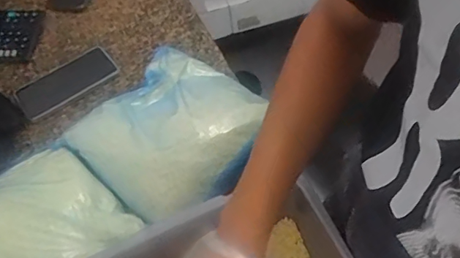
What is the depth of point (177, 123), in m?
0.663
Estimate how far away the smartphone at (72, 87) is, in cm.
80.8
